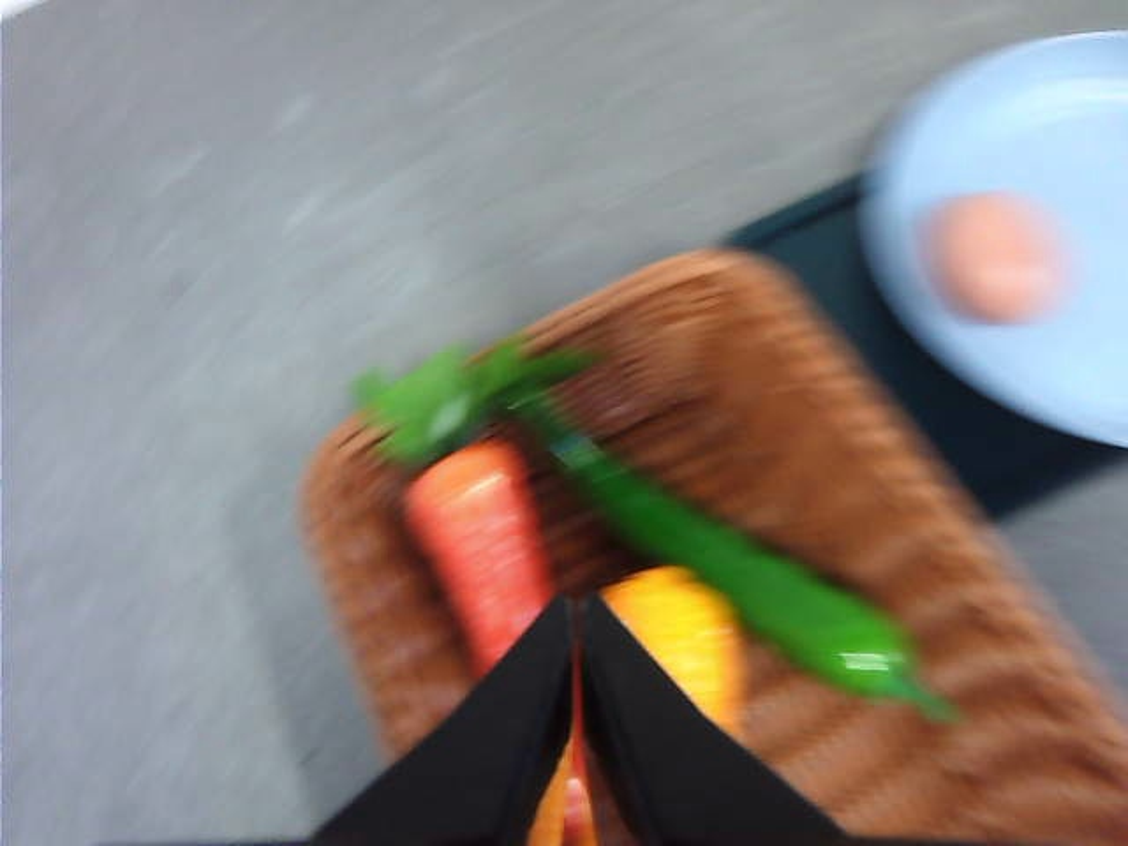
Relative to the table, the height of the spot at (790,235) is 0.00 meters.
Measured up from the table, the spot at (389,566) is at 0.05 meters.
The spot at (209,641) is 0.00 meters above the table.
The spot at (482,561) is 0.06 meters above the table.
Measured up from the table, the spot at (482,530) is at 0.07 meters.
